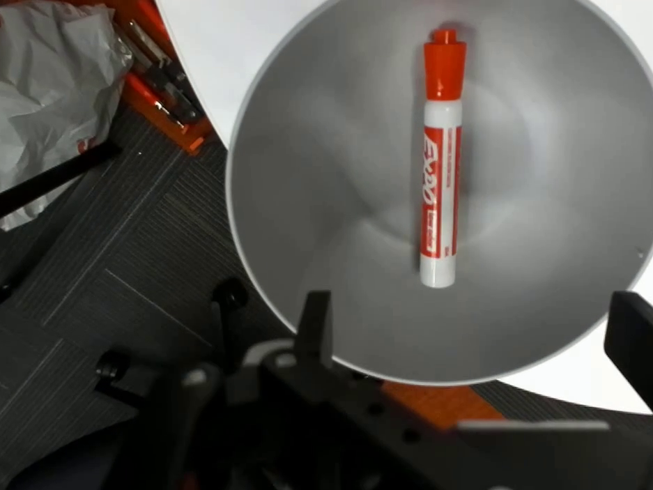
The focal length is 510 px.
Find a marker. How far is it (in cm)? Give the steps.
Position in the image: (440, 180)
Edge pixels: (439, 288), (445, 29)
Size in the image = √((445 - 439)² + (288 - 29)²) = 259 px
Physical size ≈ 11.9 cm
Distance = focal length × physical size / size in the image = 510 × 11.9 / 259 = 23.4 cm
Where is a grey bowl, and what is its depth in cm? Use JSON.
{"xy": [549, 229], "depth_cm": 24.9}
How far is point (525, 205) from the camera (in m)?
0.257
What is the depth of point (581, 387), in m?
0.316
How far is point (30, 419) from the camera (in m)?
1.329
